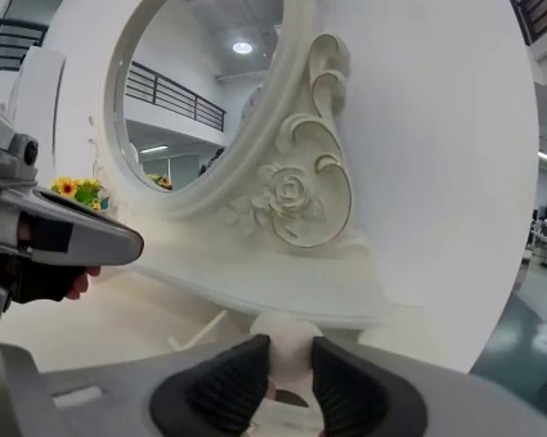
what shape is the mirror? oval or rounded
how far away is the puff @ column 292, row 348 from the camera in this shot The puff @ column 292, row 348 has a depth from the camera of 9.5cm.
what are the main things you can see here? a mirror, white vanity, flowers, grippers, railings and a ceiling light
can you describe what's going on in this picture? a gripper with black fingertips is holding a small pale pinkish thing in front of an ornate white dressing table. another gripper device reaches in from the left, and there are some yellow flowers near it. the room behind looks like a big indoor space with white walls and black railings.
